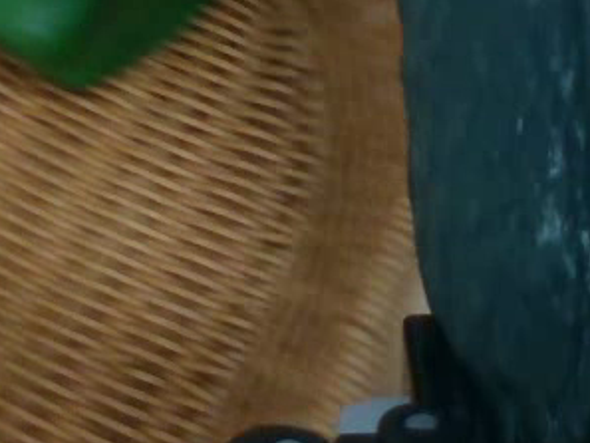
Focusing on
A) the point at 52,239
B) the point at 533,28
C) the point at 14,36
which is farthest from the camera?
the point at 52,239

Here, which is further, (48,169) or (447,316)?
(48,169)

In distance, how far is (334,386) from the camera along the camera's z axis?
10.19 inches

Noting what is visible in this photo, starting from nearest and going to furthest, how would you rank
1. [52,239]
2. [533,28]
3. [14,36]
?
[533,28]
[14,36]
[52,239]

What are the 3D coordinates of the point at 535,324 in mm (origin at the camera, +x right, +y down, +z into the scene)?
(34, 15, 169)

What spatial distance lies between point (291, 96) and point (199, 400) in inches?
3.66

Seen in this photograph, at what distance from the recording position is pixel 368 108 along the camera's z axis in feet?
1.122

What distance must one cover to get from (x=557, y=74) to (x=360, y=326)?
0.108 metres

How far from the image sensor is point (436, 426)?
0.474ft

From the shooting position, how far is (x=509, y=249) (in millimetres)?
169

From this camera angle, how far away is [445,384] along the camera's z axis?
6.80 inches

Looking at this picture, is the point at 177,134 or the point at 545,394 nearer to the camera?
the point at 545,394

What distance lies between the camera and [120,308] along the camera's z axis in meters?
0.345

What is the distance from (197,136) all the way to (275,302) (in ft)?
0.187

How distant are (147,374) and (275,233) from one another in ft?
0.176

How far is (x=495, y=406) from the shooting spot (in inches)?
6.81

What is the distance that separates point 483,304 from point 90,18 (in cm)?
17.8

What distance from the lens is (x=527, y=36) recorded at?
0.548 ft

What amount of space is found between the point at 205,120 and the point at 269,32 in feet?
0.109

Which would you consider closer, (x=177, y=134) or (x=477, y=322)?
(x=477, y=322)

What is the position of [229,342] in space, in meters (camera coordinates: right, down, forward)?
(-0.018, 0.034, 0.337)

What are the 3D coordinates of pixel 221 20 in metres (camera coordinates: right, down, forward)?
(-0.022, -0.060, 0.364)

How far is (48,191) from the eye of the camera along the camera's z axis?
0.359 meters
